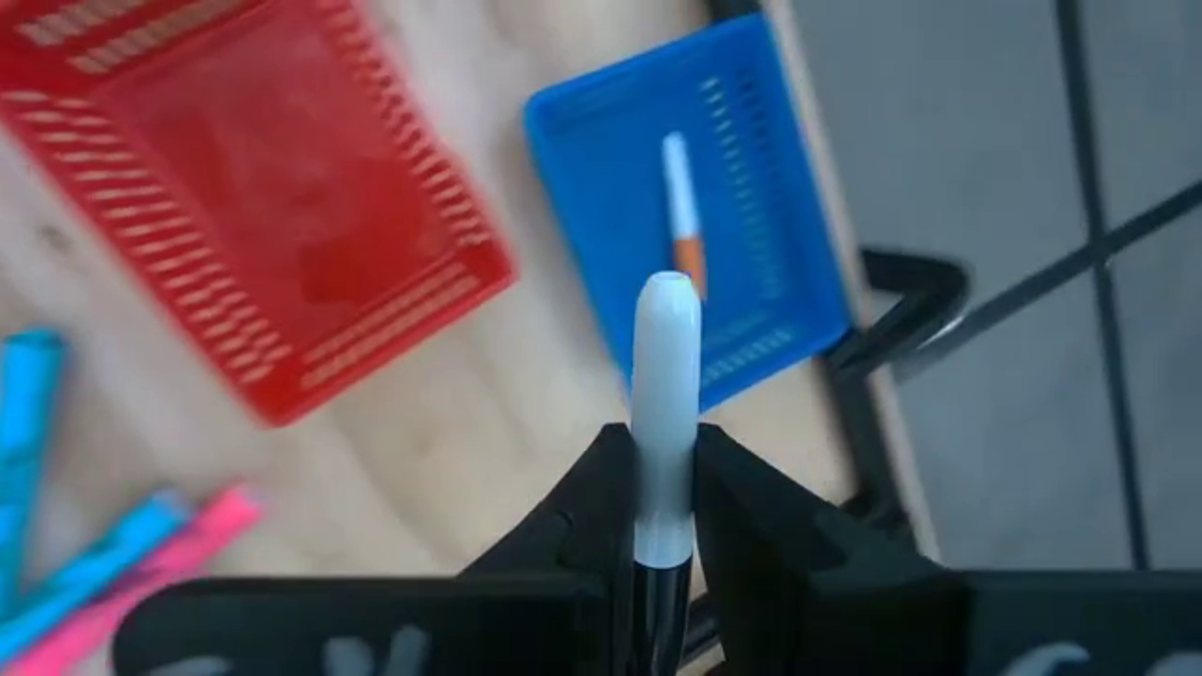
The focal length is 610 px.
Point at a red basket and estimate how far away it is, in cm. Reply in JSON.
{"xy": [215, 115], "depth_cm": 24.3}
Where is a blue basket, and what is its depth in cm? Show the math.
Location: (699, 87)
Edges: (578, 266), (812, 179)
Span in the image = √((812 - 578)² + (266 - 179)²) = 250 px
Actual span ≈ 11.3 cm
Distance = focal length · actual span / span in the image = 610 · 11.3 / 250 = 27.6 cm
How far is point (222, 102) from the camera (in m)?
0.243
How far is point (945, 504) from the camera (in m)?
1.653
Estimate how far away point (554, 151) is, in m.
0.289
